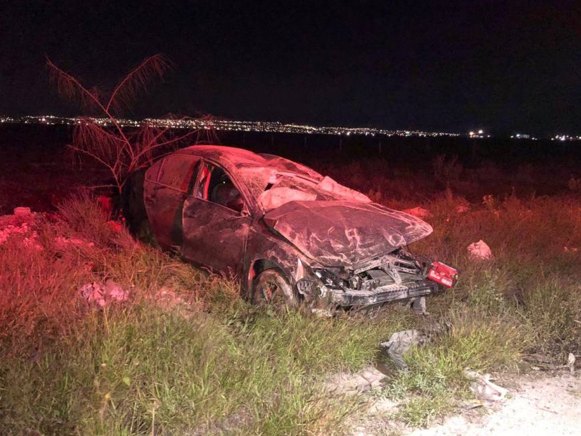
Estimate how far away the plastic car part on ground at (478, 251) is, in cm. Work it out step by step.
Endpoints: (466, 249), (491, 249)
Real size ≈ 34.0 cm
Apparent size = 491 − 466 = 25 px
Focal length ≈ 550 px
Distance = focal length × real size / apparent size = 550 × 34.0 / 25 = 748.0 cm
